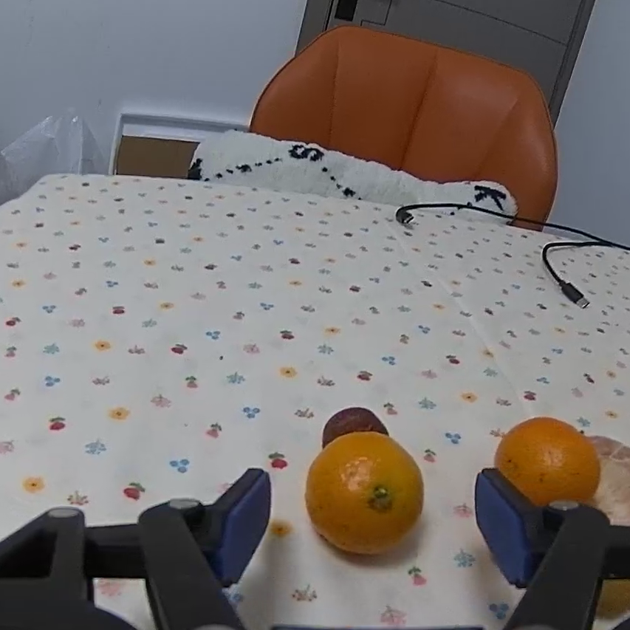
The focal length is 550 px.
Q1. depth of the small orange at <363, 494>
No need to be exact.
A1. Depth: 6 in.

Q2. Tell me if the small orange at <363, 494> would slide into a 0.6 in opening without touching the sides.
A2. no

